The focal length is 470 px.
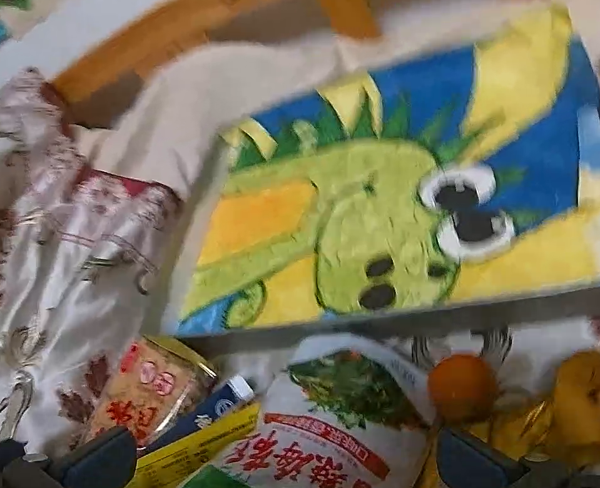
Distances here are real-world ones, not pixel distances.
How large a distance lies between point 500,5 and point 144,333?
1.446ft

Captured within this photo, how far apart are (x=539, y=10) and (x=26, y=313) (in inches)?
22.78

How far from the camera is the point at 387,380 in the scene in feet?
0.732

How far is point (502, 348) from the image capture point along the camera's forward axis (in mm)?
228

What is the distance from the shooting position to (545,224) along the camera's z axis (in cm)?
25.4

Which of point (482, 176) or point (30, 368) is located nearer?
point (482, 176)

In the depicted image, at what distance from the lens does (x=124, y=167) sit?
0.477 m

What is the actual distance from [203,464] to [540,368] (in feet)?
0.577

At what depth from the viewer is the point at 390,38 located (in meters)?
0.465

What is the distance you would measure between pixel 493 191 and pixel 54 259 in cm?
41.7

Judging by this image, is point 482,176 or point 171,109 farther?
point 171,109

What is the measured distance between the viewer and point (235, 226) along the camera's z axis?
420 millimetres

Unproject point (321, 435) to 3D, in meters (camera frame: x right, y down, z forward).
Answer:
(0.009, 0.079, 0.183)

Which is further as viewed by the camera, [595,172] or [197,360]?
[197,360]

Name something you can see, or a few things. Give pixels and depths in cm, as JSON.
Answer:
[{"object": "small orange ball", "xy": [463, 385], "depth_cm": 20.5}, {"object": "tray", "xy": [406, 320], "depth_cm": 24.5}, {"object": "white-and-green pouch", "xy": [313, 463], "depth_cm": 17.1}]

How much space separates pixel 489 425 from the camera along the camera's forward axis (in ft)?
0.628

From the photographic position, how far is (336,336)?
0.830 ft

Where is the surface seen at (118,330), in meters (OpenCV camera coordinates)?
(-0.161, 0.073, 0.387)
